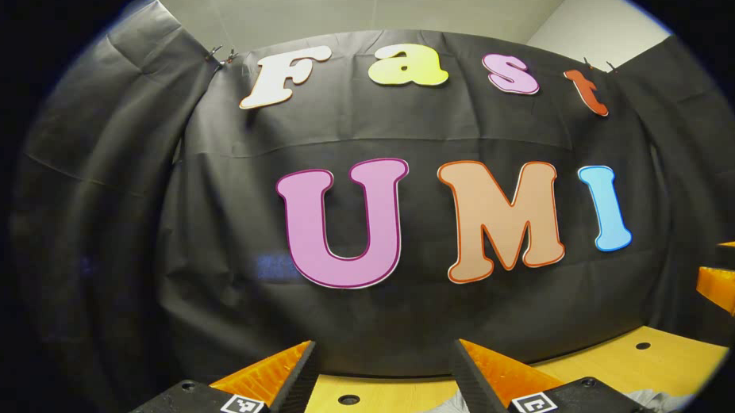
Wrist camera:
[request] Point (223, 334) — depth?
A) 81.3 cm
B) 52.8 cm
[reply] B
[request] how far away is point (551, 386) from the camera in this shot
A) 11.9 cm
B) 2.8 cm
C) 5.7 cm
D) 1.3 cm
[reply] C
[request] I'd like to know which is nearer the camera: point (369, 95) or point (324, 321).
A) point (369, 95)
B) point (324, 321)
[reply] B
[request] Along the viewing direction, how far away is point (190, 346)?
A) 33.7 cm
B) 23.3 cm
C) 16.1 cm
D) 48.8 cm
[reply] D
